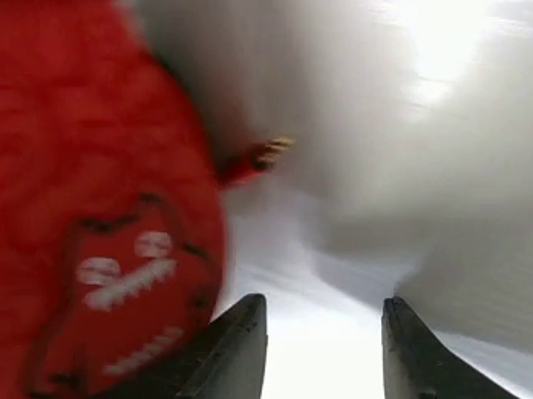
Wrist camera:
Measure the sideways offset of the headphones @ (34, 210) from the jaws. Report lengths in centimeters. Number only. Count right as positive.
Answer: -4.5
